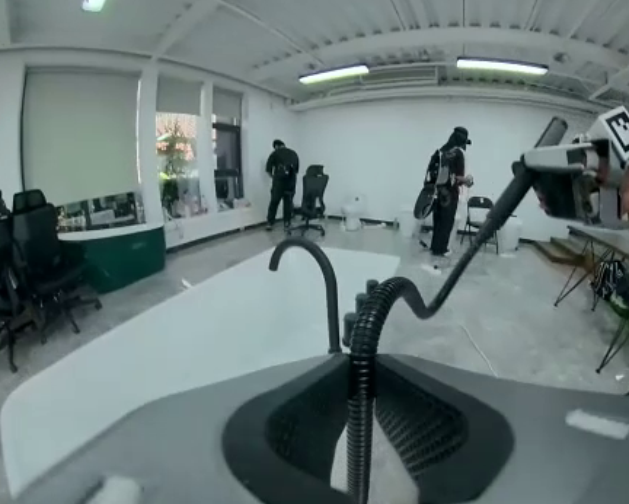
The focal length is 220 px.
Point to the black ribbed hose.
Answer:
[358,361]

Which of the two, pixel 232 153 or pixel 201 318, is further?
pixel 232 153

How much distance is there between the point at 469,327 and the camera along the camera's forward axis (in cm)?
129.0

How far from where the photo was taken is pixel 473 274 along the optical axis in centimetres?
200.7

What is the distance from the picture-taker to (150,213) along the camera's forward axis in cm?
273.6

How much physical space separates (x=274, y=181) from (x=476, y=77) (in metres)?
3.962

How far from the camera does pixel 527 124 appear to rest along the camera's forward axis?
2.249 meters

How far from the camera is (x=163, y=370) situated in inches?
27.73

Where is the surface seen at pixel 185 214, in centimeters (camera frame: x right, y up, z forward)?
(-200.3, 55.9, 323.1)

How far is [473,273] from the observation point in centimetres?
202.5

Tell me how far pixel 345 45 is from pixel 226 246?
10.815 feet

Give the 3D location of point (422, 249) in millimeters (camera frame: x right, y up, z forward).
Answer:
(1497, 29, 2796)

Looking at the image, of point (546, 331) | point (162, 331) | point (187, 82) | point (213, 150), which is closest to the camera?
point (162, 331)

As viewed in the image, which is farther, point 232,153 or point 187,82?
point 232,153

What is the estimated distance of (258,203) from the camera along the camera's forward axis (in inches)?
168.47

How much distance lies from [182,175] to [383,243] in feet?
10.632

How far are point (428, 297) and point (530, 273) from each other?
157.9 cm

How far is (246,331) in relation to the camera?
3.453 feet
